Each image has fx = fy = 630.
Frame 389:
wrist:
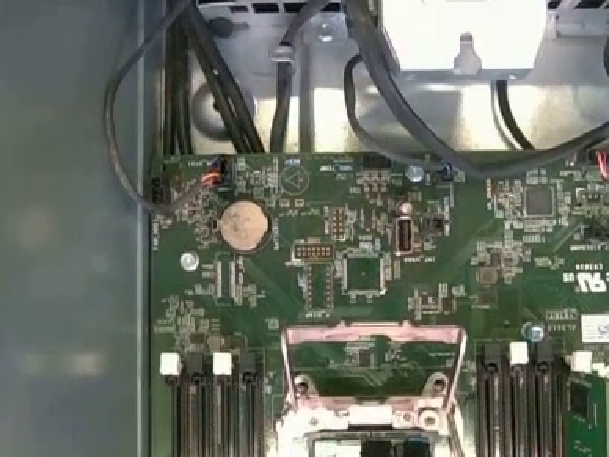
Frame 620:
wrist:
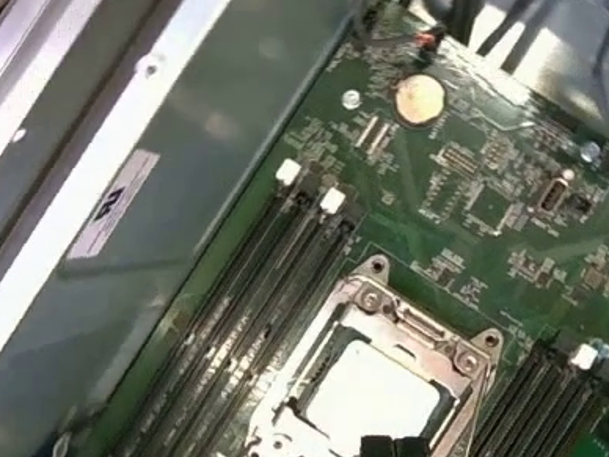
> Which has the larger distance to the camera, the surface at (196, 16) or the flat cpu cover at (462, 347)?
It's the flat cpu cover at (462, 347).
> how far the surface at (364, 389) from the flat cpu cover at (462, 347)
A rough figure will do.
Around 42 millimeters.
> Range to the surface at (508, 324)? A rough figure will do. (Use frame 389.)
Depth: 251 millimeters.
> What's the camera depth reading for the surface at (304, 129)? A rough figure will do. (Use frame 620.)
About 258 millimeters.
